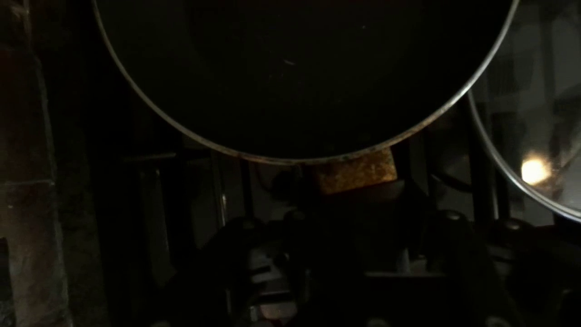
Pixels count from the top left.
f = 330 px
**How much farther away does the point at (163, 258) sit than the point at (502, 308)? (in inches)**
by 7 inches

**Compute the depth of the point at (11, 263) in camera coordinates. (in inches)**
9 inches, roughly.

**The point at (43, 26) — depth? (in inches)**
The camera is 10 inches from the point at (43, 26).

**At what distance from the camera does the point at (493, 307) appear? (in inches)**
3 inches, roughly.

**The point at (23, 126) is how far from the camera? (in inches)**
It's 10 inches away.

